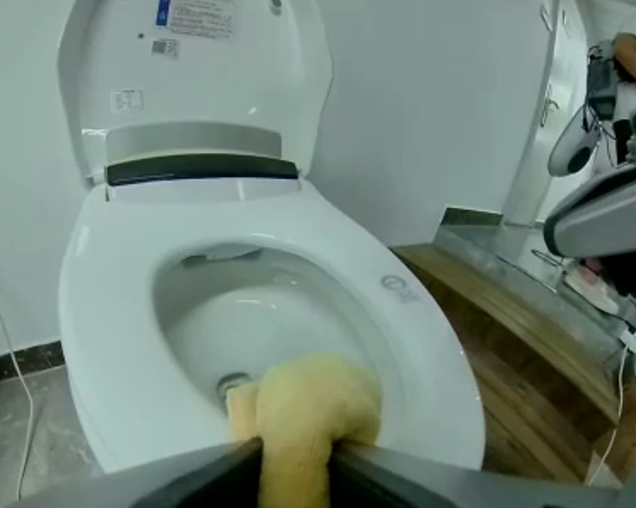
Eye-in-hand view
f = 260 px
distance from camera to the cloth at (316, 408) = 91 mm
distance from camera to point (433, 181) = 1093 mm
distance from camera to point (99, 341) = 130 mm
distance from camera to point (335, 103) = 698 mm
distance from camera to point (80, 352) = 118 mm
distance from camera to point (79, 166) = 279 mm
